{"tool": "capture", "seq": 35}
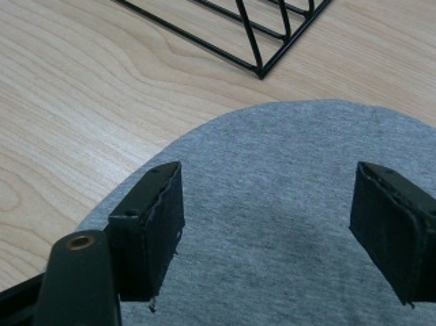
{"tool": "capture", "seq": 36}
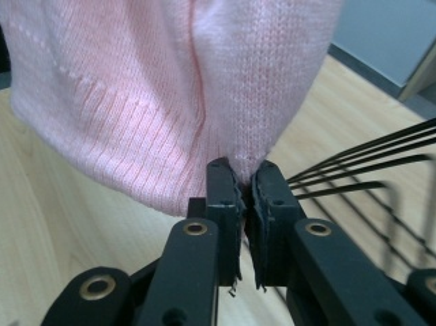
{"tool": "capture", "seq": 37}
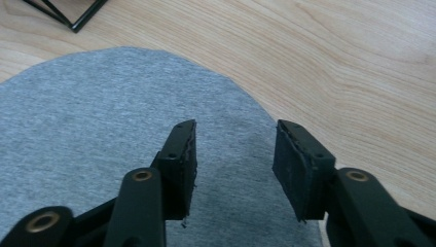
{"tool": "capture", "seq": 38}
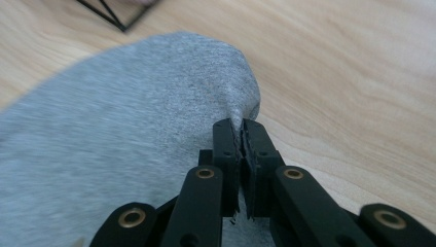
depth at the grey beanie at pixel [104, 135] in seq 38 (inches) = 5.5
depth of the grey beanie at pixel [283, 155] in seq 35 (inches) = 5.7
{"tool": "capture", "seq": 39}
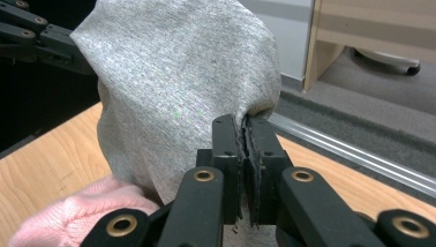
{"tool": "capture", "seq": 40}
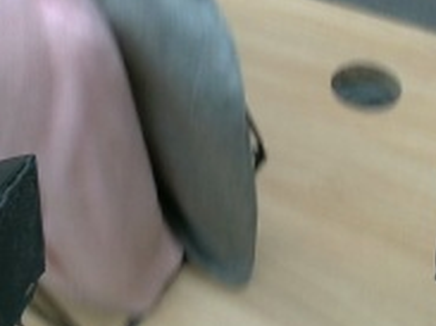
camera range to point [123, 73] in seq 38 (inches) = 6.3
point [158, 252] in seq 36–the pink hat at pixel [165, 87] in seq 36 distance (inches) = 7.4
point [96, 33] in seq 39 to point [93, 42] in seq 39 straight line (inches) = 0.4
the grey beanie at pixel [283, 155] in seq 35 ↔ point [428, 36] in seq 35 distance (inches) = 5.7
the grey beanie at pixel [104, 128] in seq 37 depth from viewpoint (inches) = 5.3
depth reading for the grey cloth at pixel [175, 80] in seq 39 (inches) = 5.9
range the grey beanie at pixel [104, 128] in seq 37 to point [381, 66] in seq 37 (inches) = 7.3
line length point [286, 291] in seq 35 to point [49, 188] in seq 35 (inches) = 4.7
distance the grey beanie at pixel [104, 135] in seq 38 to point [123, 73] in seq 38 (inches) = 1.9
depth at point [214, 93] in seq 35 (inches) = 6.7
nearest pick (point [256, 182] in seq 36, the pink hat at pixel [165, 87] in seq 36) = point [256, 182] in seq 36
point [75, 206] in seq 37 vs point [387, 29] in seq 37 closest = point [75, 206] in seq 37
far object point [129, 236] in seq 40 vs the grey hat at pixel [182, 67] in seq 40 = point [129, 236] in seq 40
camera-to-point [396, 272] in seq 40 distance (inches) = 11.2
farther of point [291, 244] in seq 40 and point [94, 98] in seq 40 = point [291, 244] in seq 40
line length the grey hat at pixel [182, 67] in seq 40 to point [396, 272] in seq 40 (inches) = 6.8
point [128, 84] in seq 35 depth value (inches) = 6.9
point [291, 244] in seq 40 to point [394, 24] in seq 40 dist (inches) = 8.8
